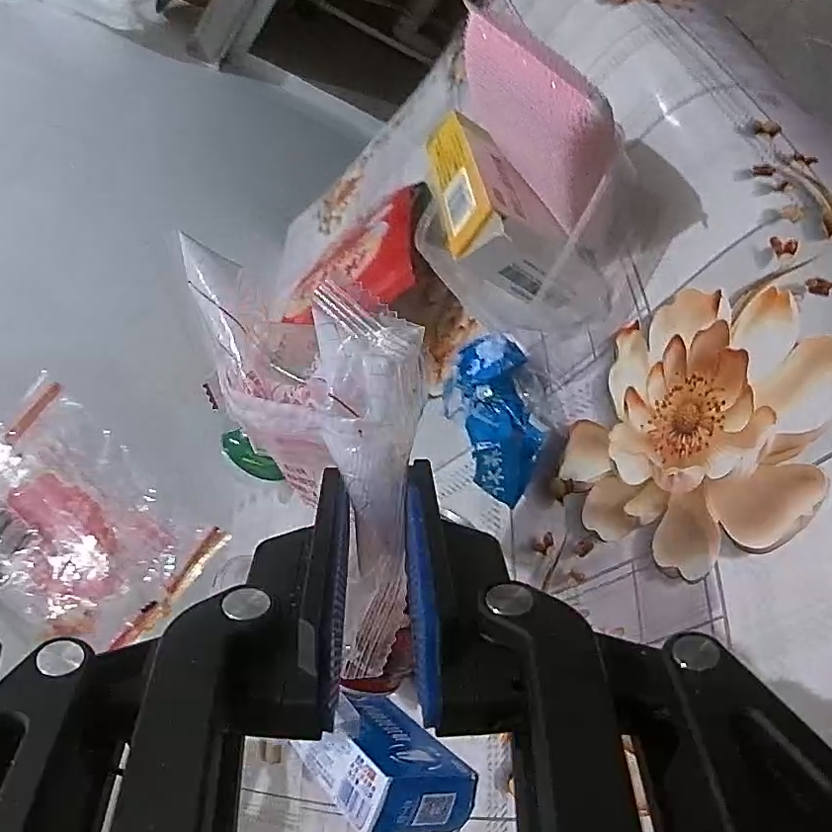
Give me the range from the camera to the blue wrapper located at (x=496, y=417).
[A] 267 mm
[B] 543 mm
A
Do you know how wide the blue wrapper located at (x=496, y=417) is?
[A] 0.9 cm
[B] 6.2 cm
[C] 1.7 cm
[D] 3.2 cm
D
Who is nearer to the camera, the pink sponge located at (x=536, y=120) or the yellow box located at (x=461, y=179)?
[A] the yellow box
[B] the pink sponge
B
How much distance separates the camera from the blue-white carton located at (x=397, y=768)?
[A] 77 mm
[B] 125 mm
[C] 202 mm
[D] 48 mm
C
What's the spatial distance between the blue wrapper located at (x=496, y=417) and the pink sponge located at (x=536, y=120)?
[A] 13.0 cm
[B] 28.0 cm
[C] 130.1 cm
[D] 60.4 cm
A
